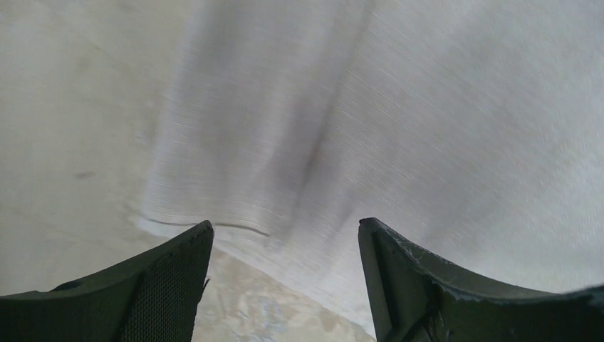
the cloth seen at (405, 112) L/R = right
